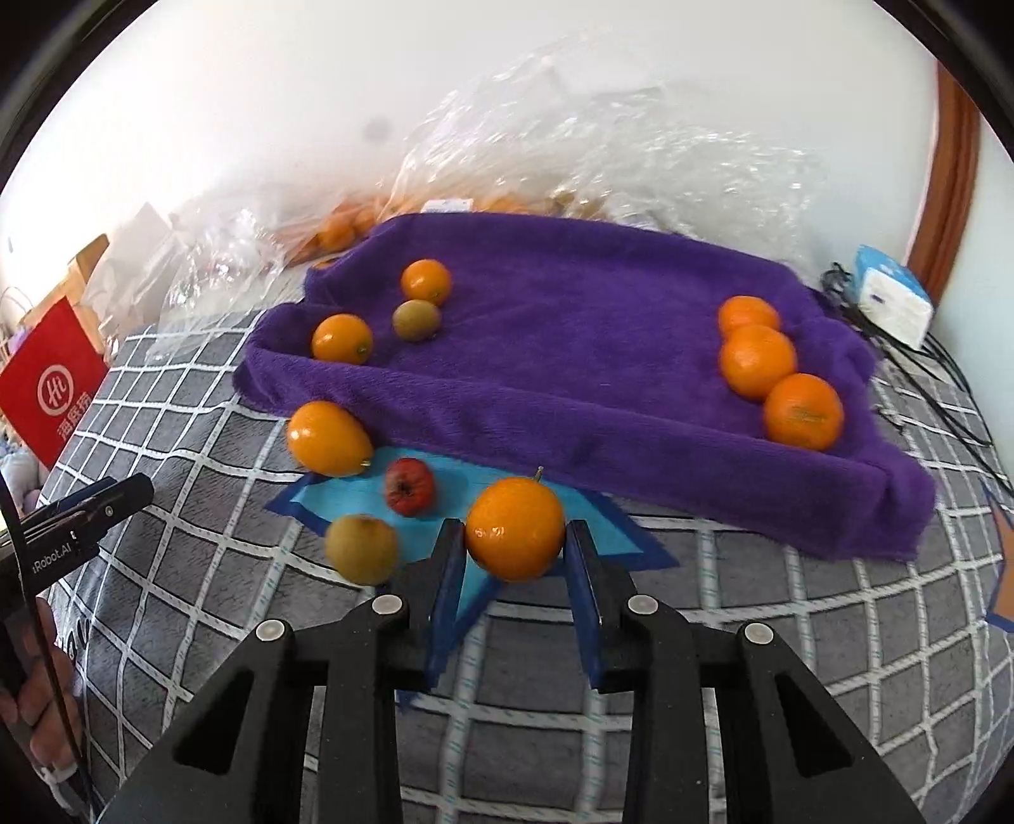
Q: Would the green fruit near (417, 319) make it through a 50 millimeters-wide passage? Yes or no?
A: Yes
Q: Camera-wise, the green fruit near (417, 319) or the larger orange, which is closer?
A: Should be the larger orange.
Q: Give me the range from the camera to the yellow-green fruit near (363, 549). Answer in mm.
A: The camera is 123 millimeters from the yellow-green fruit near (363, 549).
Q: Which sits closer to the camera, the purple towel or the small red fruit near (410, 485), in this frame?
A: The small red fruit is nearer the lens.
